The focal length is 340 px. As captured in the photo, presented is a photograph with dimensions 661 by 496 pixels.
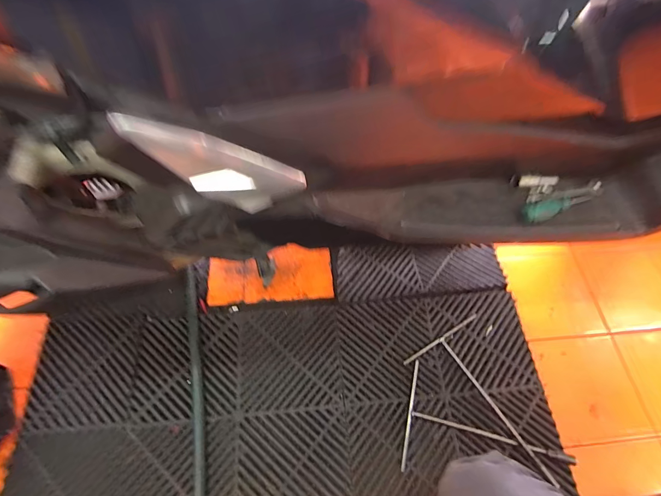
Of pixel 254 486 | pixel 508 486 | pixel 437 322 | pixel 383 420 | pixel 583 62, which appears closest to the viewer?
pixel 508 486

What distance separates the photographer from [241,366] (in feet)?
2.22

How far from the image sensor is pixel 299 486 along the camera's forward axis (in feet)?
1.92

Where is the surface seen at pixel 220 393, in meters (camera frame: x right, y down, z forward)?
(-0.210, 0.279, 0.651)

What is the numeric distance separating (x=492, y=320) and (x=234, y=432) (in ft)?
1.85

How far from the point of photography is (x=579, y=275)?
0.78 m

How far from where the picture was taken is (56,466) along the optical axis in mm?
581

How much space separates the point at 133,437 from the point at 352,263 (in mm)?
532

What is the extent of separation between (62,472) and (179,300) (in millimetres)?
335

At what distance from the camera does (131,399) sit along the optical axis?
0.63 meters

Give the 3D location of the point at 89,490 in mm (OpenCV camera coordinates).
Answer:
(-404, 406, 569)

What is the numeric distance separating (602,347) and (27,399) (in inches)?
44.34

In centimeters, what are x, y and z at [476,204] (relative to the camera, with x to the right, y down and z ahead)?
(23.0, -6.8, 53.4)

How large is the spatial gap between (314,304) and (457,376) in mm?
323

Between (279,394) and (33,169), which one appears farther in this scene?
(279,394)

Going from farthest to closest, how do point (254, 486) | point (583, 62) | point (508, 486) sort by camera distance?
point (254, 486), point (583, 62), point (508, 486)

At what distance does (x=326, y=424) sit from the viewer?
63.7 cm

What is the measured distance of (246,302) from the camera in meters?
0.74

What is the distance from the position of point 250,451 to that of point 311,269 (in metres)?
0.37

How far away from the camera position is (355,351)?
27.22 inches

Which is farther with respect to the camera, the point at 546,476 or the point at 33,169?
the point at 546,476

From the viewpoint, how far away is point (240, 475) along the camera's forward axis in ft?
1.92

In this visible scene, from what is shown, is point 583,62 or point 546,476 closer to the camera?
point 583,62
